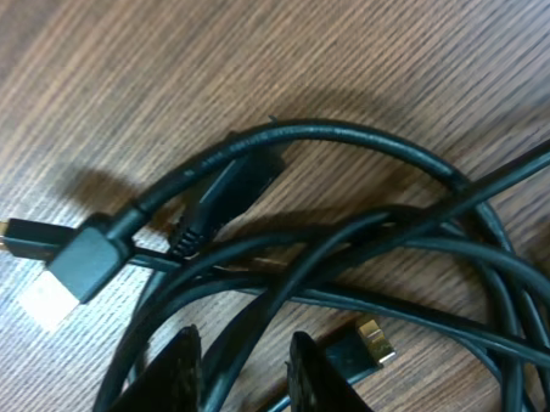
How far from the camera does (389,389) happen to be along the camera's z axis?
0.137 m

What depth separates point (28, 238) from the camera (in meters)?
0.105

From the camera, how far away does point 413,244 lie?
11.4 cm

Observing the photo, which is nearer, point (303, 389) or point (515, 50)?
point (303, 389)

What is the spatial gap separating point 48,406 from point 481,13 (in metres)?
0.202

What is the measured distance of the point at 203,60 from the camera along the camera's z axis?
0.402 feet

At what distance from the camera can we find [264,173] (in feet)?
0.384

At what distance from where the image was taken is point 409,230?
0.364 feet

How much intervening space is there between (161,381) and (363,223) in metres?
0.072

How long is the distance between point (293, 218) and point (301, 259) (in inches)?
0.73

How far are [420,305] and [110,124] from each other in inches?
4.49

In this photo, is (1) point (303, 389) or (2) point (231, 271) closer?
(1) point (303, 389)

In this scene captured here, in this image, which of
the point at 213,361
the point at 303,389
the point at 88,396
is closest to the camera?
the point at 303,389

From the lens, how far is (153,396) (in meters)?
0.060

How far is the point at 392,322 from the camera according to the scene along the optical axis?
133 millimetres

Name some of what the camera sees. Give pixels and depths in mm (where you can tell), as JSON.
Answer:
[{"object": "thin black cables", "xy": [347, 231]}, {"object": "smaller gold-tipped plug", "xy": [372, 343], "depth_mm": 127}]

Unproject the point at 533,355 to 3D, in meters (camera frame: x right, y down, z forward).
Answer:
(0.072, 0.042, 0.114)

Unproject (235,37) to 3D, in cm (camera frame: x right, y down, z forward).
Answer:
(-1.2, -5.2, 12.1)
